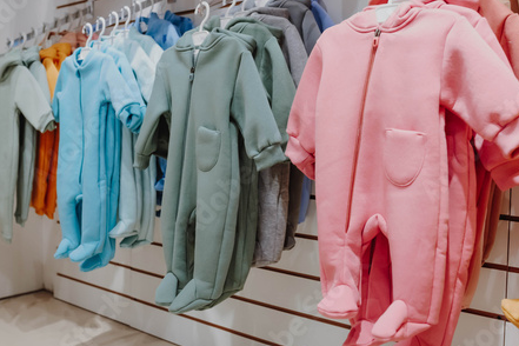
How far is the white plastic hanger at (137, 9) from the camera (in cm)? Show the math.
Endpoints: (136, 0), (138, 17)
Physical size ≈ 7.8 cm
Size in the image = √((138 - 136)² + (17 - 0)²) = 17 px
Focal length ≈ 520 px
Depth = focal length · physical size / size in the image = 520 · 7.8 / 17 = 238.6 cm
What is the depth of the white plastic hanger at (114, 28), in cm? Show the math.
Endpoints: (112, 11), (112, 44)
Physical size ≈ 14.0 cm
Size in the image = 44 - 11 = 33 px
Depth = focal length · physical size / size in the image = 520 · 14.0 / 33 = 220.6 cm
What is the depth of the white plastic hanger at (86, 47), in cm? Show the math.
Endpoints: (88, 22), (81, 62)
Physical size ≈ 16.7 cm
Size in the image = √((88 - 81)² + (62 - 22)²) = 41 px
Depth = focal length · physical size / size in the image = 520 · 16.7 / 41 = 211.8 cm
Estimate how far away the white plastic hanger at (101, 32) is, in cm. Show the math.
Endpoints: (101, 16), (99, 44)
Physical size ≈ 11.4 cm
Size in the image = √((101 - 99)² + (44 - 16)²) = 28 px
Depth = focal length · physical size / size in the image = 520 · 11.4 / 28 = 211.7 cm
